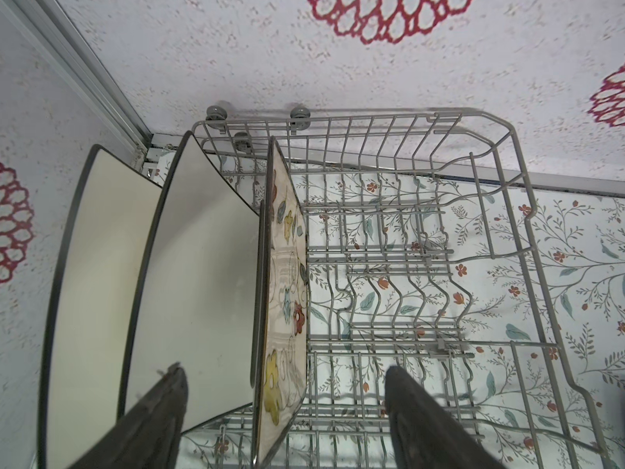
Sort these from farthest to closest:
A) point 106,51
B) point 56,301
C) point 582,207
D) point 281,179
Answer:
point 582,207 → point 106,51 → point 281,179 → point 56,301

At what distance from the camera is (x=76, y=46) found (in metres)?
0.309

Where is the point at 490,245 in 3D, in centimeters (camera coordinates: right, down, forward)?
(26.5, 1.5, 42.2)

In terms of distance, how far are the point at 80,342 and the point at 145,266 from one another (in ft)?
0.228

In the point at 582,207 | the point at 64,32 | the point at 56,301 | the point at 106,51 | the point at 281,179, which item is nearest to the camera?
the point at 56,301

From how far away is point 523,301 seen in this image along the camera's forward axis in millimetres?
401

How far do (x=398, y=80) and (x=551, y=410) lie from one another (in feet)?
1.434

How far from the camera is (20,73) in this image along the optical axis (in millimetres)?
273

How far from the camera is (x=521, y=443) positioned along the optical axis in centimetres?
34.8

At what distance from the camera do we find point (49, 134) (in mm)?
314

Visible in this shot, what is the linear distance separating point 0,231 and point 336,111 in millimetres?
451

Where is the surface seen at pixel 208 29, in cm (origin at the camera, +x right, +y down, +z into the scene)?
(-12.4, -22.7, 29.8)

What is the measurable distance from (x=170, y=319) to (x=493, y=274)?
16.98 inches

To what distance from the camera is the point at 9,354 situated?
29.6 cm

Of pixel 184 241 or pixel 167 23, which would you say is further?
pixel 167 23

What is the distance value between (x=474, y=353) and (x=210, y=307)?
34.2 centimetres

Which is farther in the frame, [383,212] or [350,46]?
[383,212]

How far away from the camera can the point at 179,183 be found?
0.196 m

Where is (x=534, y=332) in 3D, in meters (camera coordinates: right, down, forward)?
(0.300, 0.125, 0.389)

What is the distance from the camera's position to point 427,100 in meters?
0.377

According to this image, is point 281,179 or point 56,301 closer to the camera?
point 56,301

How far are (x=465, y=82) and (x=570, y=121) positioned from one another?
0.176m

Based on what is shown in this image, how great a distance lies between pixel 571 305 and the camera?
1.326 feet
